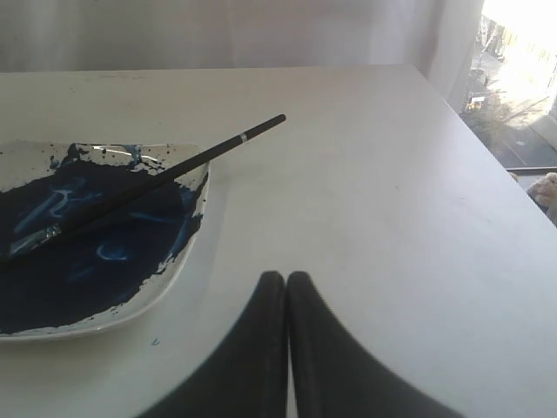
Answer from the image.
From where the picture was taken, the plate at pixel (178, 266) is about 12.6 in away.
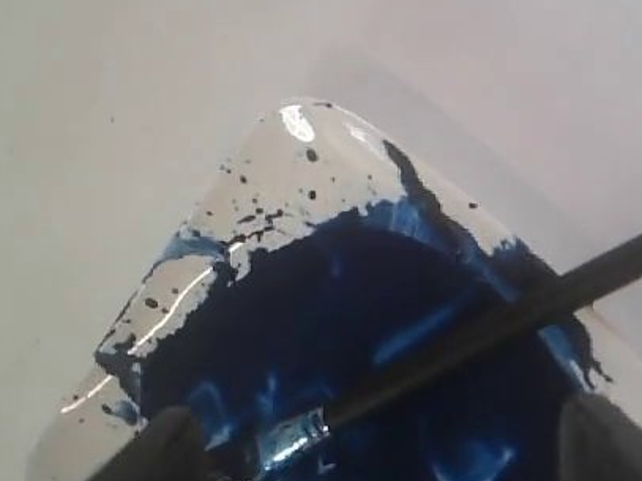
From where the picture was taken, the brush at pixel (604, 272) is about 9.4 in away.
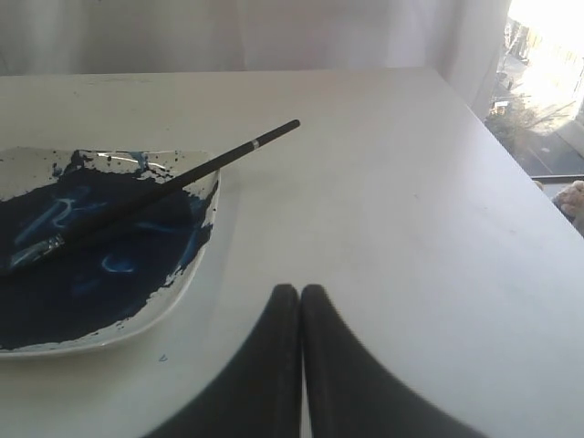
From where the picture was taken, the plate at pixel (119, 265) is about 13.8 in away.
